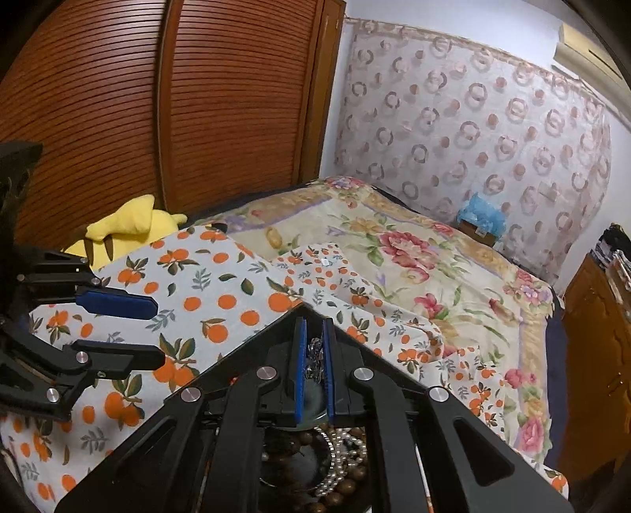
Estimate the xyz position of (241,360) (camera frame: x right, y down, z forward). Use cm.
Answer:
(-5.1, 6.5, 15.4)

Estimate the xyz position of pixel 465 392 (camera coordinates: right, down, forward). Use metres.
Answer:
(0.344, 0.286, 0.418)

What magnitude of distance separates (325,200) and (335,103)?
1333 millimetres

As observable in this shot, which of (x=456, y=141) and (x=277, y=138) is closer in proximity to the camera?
(x=277, y=138)

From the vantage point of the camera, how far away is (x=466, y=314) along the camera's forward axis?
66.7 centimetres

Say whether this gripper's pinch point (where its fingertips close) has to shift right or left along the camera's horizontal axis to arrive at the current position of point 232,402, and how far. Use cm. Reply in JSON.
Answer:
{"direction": "left", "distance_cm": 2.6}

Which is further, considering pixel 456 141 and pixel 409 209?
pixel 456 141

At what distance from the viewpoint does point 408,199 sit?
1860 millimetres

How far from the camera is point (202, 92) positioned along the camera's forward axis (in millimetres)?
620

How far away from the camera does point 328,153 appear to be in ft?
6.943

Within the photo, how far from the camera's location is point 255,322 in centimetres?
23.5

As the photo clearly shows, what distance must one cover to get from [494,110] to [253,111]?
161.0cm

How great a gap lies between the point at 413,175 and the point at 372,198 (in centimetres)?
79.4

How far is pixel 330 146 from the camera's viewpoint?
206.7cm

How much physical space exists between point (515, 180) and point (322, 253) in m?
1.601

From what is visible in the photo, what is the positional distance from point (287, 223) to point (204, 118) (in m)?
0.515

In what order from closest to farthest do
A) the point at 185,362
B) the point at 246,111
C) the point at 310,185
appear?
the point at 185,362
the point at 246,111
the point at 310,185

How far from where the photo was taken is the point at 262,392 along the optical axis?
0.237 feet

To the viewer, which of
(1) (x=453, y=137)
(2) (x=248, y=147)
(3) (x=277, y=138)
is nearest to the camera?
(2) (x=248, y=147)

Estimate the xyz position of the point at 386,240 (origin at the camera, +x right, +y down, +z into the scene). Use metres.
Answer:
(0.295, -0.105, 0.961)

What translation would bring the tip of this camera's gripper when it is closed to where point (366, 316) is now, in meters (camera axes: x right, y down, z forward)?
(0.106, 0.067, 0.354)

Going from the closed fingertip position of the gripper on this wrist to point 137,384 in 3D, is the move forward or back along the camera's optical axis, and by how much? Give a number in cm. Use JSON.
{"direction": "forward", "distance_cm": 2.8}

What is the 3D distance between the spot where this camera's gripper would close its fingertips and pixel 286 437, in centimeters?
8.7

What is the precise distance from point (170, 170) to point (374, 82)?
174.4 centimetres

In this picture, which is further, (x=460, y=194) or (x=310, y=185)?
(x=460, y=194)

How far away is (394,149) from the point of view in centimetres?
173.6

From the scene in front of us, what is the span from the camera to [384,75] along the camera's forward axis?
1.447 m
